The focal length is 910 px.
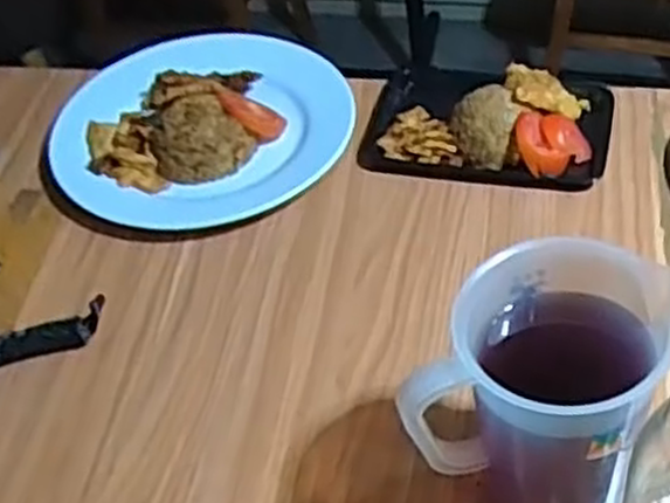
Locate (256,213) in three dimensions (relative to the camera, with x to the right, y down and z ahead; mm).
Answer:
(-61, -31, 810)

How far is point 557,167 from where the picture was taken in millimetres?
765

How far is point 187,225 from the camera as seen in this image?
80.9 centimetres

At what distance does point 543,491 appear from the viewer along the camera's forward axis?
536 millimetres

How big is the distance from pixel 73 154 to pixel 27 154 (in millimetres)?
54

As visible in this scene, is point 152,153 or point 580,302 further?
point 152,153

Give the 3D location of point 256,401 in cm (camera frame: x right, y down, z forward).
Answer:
(-5.2, 10.7, 67.2)

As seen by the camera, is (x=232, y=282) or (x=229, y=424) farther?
(x=232, y=282)

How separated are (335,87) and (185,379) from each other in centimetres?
32.2

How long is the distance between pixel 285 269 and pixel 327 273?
0.034 metres

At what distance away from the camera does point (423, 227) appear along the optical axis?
2.515 ft

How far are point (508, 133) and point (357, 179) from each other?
0.453ft

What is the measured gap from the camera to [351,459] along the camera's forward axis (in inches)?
24.52

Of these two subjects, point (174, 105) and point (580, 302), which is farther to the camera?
point (174, 105)

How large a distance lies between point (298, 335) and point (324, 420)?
0.265 feet

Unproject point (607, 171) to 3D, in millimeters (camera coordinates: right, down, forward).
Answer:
(236, -71, 771)

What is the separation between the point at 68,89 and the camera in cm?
93.3

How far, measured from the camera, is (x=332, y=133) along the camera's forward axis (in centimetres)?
84.6

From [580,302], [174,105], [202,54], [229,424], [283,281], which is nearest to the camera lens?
[580,302]

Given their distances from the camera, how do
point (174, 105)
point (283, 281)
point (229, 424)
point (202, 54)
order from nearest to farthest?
point (229, 424) → point (283, 281) → point (174, 105) → point (202, 54)

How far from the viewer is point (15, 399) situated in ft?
2.301

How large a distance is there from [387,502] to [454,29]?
2.352 m

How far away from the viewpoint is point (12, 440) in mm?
681
